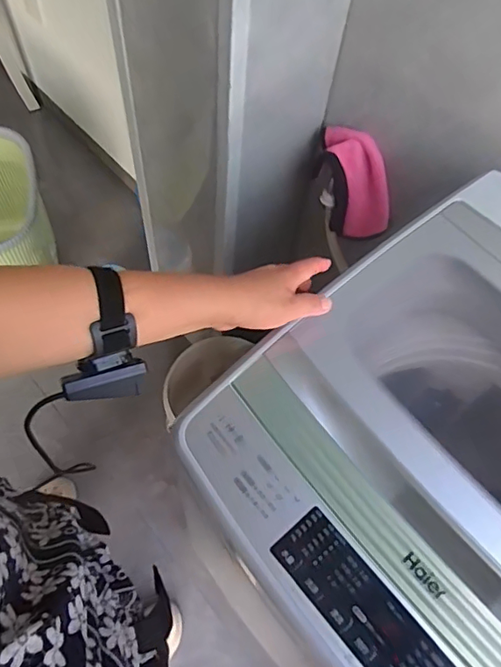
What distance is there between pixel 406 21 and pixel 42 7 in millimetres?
1361

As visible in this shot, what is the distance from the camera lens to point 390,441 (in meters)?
0.517

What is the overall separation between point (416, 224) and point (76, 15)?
147.4cm

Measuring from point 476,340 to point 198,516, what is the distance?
2.943 ft

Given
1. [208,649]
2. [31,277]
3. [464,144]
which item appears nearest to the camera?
[31,277]

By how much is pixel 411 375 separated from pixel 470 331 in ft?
0.686

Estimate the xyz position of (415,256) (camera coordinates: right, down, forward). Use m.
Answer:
(0.175, -0.081, 0.562)

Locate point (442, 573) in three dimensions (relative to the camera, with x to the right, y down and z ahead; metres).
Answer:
(0.161, 0.202, 0.443)

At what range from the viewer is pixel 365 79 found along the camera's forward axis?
75.6 centimetres

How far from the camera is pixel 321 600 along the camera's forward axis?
0.443m

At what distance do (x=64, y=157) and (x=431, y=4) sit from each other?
1.639 meters

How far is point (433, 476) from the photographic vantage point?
50.0cm

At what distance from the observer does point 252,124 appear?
788mm

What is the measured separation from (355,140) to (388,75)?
5.11 inches

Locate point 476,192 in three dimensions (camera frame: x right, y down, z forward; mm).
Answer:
(267, -167, 626)

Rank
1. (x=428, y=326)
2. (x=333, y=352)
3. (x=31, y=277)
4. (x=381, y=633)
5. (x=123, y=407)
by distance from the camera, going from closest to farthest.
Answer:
(x=31, y=277) < (x=381, y=633) < (x=333, y=352) < (x=428, y=326) < (x=123, y=407)

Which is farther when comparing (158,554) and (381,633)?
(158,554)

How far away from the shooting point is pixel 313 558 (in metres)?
0.454

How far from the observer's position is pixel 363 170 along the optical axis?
859 millimetres

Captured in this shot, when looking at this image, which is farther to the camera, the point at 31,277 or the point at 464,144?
the point at 464,144

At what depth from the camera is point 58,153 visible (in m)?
1.986

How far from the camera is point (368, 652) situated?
428 millimetres

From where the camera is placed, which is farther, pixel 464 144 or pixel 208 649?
pixel 208 649
